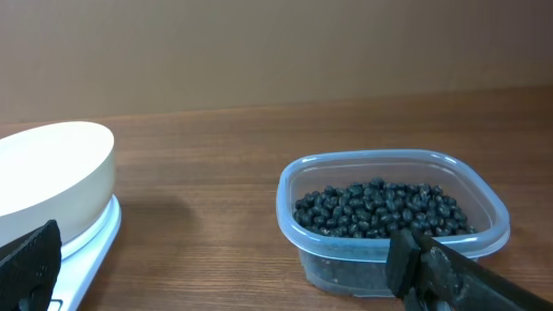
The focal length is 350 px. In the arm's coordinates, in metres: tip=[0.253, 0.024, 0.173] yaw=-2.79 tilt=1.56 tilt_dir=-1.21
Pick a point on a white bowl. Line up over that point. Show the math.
White bowl: pixel (35, 178)
Going straight down, the gripper lands: below the image
Error right in the image ≈ -0.244 m
Error up in the image ≈ 0.256 m
Image right, in the arm's axes = (cos(yaw), sin(yaw)) = (cos(-2.79), sin(-2.79)) = (-0.939, -0.344)
Image up, in the arm's axes = (-sin(yaw), cos(yaw)) = (0.344, -0.939)
Move = error right · image right + error up · image up = -0.244 · (-0.939, -0.344) + 0.256 · (0.344, -0.939) = (0.317, -0.156) m
Target = tip + move = (0.253, 0.024) + (0.317, -0.156) = (0.570, -0.132) m
Length of the move = √(0.317² + (-0.156)²) = 0.353 m
Lined up before moving (within 0.02 m)? 0.353 ≥ 0.02, so no
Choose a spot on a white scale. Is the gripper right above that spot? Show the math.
White scale: pixel (84, 251)
Going straight down, the gripper lands: below the image
Error right in the image ≈ -0.159 m
Error up in the image ≈ 0.167 m
Image right, in the arm's axes = (cos(yaw), sin(yaw)) = (cos(-2.79), sin(-2.79)) = (-0.939, -0.344)
Image up, in the arm's axes = (-sin(yaw), cos(yaw)) = (0.344, -0.939)
Move = error right · image right + error up · image up = -0.159 · (-0.939, -0.344) + 0.167 · (0.344, -0.939) = (0.207, -0.102) m
Target = tip + move = (0.253, 0.024) + (0.207, -0.102) = (0.460, -0.078) m
Length of the move = √(0.207² + (-0.102)²) = 0.231 m
Lined up (within 0.02 m)? 0.231 ≥ 0.02, so no
